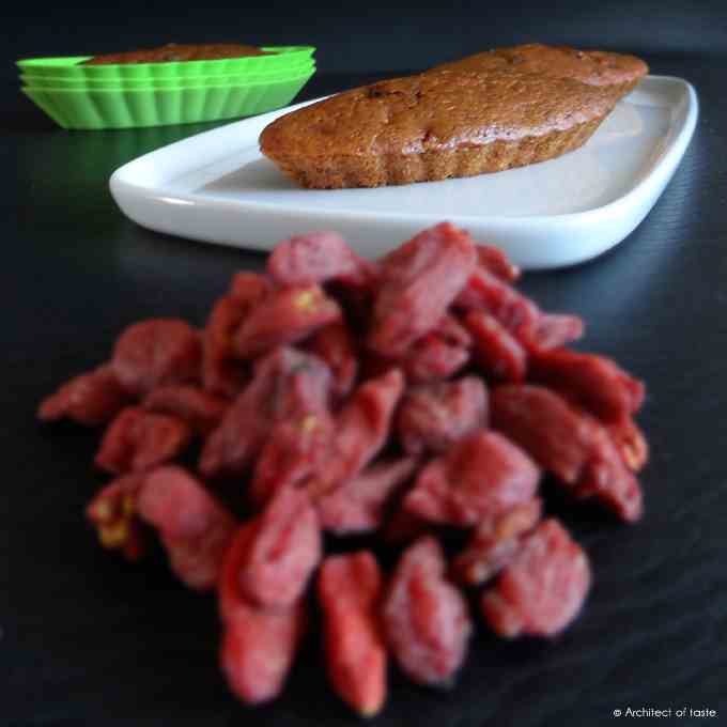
How much does the baked cake at (x=436, y=127) measure along its longest side?
a. 97 millimeters
b. 51 millimeters
a
Actual length of the stacked silicone molds at (x=165, y=89), please.
a. 48 millimeters
b. 98 millimeters
b
From where this photo was taken, how far away is the green silicone baking cup at (x=168, y=70)?
a. 423 millimeters
b. 1326 millimeters
c. 749 millimeters
a
How far is the baked cake at (x=436, y=127) away from the stacked silicone molds at (x=165, y=89)?
a. 121 millimeters
b. 244 millimeters
c. 85 millimeters
d. 171 millimeters
a
From end to end, how long is the green silicone baking cup at (x=168, y=70)?
a. 669 millimeters
b. 351 millimeters
c. 96 millimeters
d. 184 millimeters
c
From where the camera stands, is the baked cake at (x=436, y=127) or the stacked silicone molds at (x=165, y=89) closer?
a. the baked cake
b. the stacked silicone molds
a
